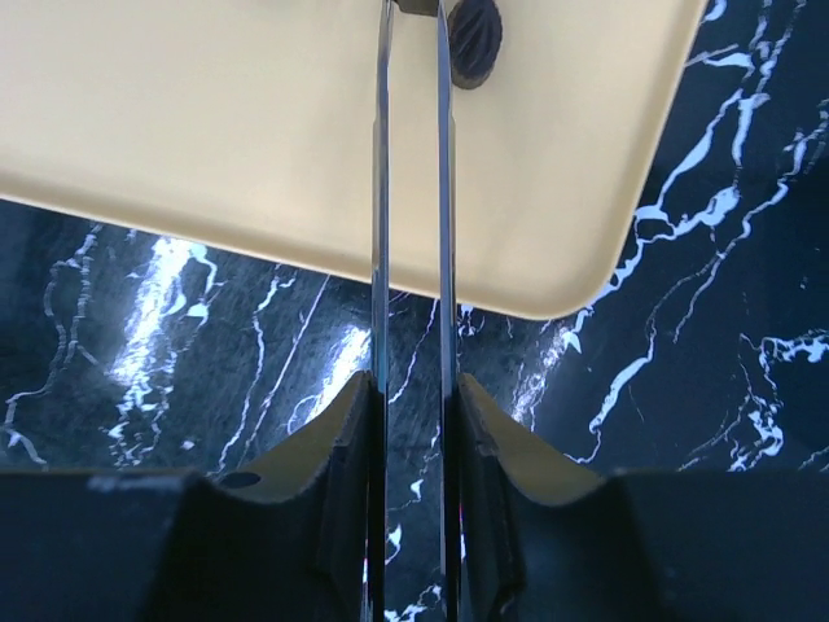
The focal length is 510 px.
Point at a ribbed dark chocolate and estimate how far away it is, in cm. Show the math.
Position in the image: (476, 36)
Edge pixels: (450, 45), (500, 45)
Apparent size = 500 - 450 = 50 px
Physical size: about 2.1 cm
Depth = focal length * physical size / apparent size = 510 * 2.1 / 50 = 21.4 cm
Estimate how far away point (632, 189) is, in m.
0.227
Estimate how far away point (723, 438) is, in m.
0.278
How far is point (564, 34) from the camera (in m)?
0.217
